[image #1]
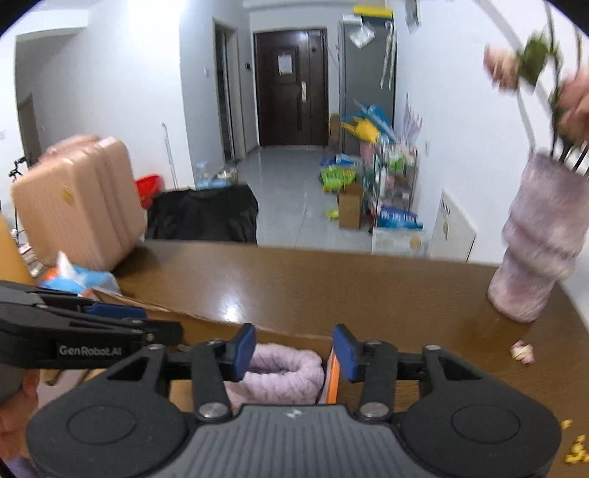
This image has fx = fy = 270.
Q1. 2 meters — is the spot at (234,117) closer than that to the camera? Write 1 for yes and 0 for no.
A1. 0

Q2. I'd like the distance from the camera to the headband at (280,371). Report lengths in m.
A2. Roughly 0.23 meters.

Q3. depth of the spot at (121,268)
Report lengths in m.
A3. Somewhere near 0.44 meters.

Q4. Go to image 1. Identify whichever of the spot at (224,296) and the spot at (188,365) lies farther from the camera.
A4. The spot at (224,296) is deeper.

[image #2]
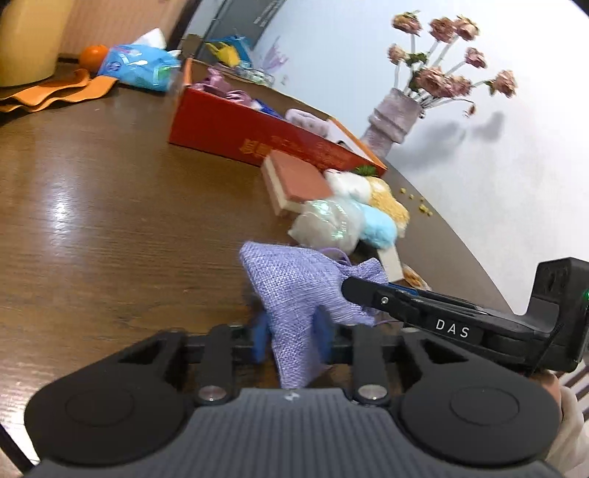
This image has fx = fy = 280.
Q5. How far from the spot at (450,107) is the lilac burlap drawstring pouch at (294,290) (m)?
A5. About 0.98 meters, straight-line.

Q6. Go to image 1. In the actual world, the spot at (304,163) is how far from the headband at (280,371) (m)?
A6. Around 3.60 meters.

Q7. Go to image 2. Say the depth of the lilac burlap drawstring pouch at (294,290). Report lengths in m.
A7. Close to 0.15 meters.

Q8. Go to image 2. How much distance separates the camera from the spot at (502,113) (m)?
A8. Estimated at 0.62 meters.

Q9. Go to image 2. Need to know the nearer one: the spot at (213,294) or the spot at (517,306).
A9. The spot at (213,294) is the nearer one.

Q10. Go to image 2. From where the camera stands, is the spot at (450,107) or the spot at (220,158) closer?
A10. The closer one is the spot at (220,158).

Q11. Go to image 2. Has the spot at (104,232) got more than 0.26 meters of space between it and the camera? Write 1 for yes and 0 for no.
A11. 0

